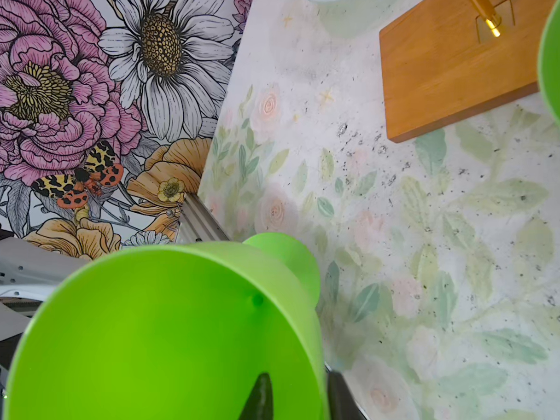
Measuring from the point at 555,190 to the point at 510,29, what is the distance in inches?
4.89

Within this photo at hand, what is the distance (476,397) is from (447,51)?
28.0 cm

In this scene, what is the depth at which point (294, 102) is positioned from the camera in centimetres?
47.9

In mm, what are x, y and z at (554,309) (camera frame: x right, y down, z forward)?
(198, 67, 210)

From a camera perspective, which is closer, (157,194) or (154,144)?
(154,144)

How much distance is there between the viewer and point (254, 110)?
1.865 ft

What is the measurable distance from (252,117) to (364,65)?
0.251 meters

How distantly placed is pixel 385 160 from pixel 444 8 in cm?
14.2

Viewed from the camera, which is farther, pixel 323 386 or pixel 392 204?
pixel 392 204

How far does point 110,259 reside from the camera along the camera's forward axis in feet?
0.340

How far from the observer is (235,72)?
2.116 feet

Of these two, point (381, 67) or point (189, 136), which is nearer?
point (381, 67)

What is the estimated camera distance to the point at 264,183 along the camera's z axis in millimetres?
519

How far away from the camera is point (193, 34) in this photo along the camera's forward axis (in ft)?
2.131

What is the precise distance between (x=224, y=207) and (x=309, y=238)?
9.94 inches

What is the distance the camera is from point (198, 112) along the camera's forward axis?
71.4 centimetres

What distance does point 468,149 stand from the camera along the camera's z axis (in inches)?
10.58

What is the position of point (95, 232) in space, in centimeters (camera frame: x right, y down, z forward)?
(-40.4, 4.7, 70.9)

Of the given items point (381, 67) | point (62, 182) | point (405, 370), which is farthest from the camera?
point (62, 182)

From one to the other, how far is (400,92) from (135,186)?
60.3cm

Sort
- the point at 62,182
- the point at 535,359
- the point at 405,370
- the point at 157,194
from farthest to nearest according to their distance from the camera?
1. the point at 157,194
2. the point at 62,182
3. the point at 405,370
4. the point at 535,359

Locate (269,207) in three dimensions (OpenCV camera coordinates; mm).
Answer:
(-16, -3, 500)

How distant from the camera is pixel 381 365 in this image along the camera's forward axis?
0.313 meters
